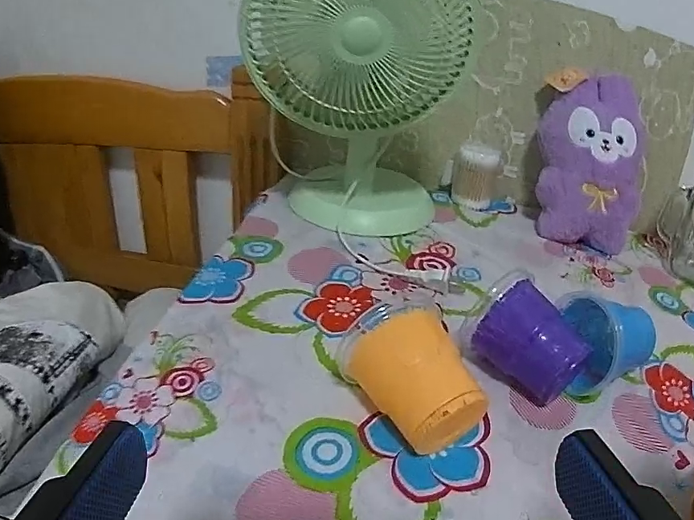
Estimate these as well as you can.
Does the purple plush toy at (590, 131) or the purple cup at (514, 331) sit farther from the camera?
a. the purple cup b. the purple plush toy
b. the purple plush toy
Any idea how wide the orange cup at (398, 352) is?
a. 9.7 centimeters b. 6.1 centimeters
b. 6.1 centimeters
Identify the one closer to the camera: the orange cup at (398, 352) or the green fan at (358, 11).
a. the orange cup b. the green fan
a. the orange cup
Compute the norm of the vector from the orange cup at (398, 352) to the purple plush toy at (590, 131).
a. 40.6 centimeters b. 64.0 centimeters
a. 40.6 centimeters
